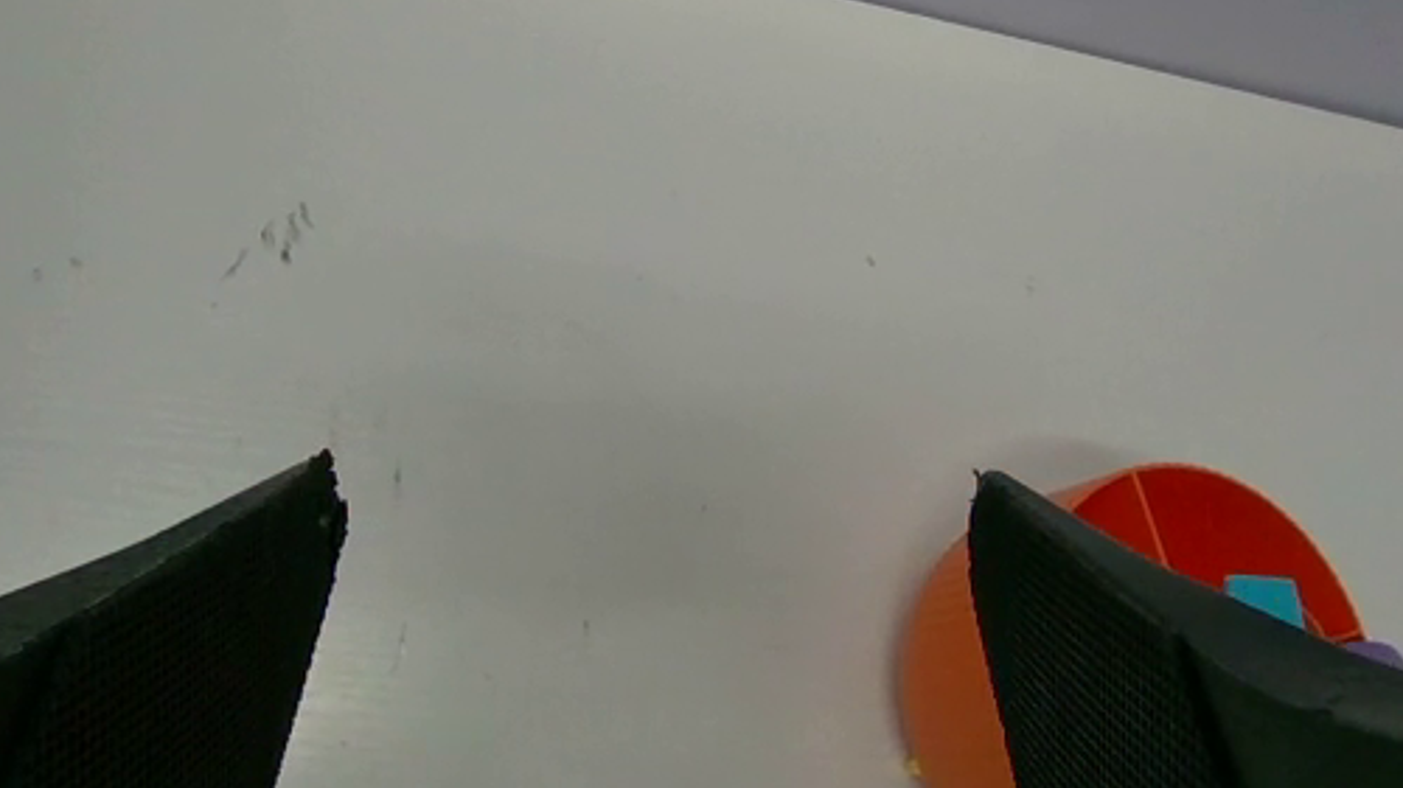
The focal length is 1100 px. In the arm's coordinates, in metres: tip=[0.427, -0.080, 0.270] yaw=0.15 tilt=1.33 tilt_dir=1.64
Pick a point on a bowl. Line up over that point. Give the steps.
Bowl: pixel (949, 688)
Going straight down, the gripper lands at: (452, 711)
Error right in the image ≈ 0.155 m
Error up in the image ≈ 0.008 m
Image right, in the arm's axes = (cos(yaw), sin(yaw)) = (cos(0.15), sin(0.15)) = (0.989, 0.149)
Image up, in the arm's axes = (-sin(yaw), cos(yaw)) = (-0.149, 0.989)
Move = error right · image right + error up · image up = 0.155 · (0.989, 0.149) + 0.008 · (-0.149, 0.989) = (0.152, 0.031) m
New position = tip + move = (0.427, -0.080) + (0.152, 0.031) = (0.579, -0.049) m
Distance to move = √(0.152² + 0.031²) = 0.155 m
Lined up already (within 0.02 m)? 0.155 ≥ 0.02, so no
